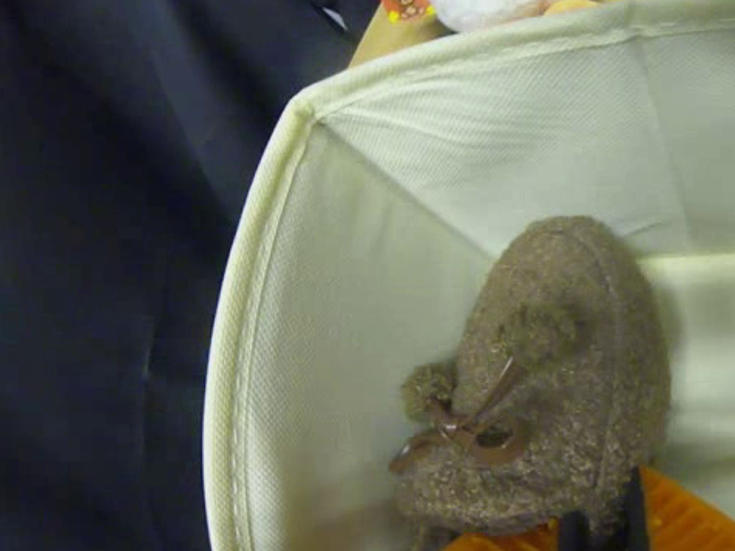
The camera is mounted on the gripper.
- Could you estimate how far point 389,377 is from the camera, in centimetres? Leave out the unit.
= 15.9
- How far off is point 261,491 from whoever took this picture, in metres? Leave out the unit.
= 0.120
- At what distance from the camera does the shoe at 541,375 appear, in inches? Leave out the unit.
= 5.2
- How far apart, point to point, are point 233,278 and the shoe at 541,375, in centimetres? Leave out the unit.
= 8.8
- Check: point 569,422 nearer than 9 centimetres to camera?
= no
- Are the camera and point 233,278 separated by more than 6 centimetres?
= yes
